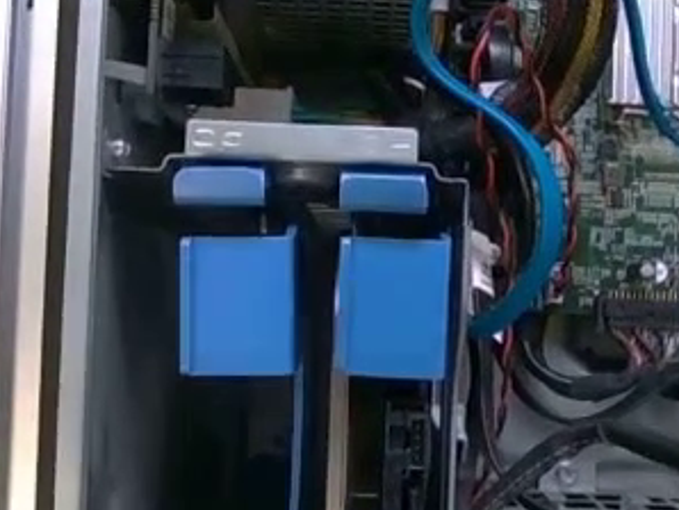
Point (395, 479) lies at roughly 17.2 cm from the camera.
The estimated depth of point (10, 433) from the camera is 32.2 cm.
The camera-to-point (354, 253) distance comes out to 17.0 cm.
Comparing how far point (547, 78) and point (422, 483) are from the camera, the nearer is point (422, 483).
